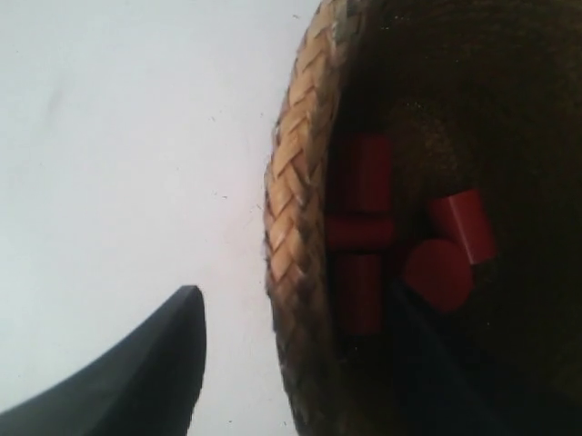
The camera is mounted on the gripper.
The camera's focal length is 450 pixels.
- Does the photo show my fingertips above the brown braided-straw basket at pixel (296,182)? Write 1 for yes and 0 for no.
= 0
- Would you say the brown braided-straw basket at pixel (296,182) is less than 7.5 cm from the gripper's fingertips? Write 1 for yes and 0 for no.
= 1
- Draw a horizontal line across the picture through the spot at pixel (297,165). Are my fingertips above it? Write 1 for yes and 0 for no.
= 0
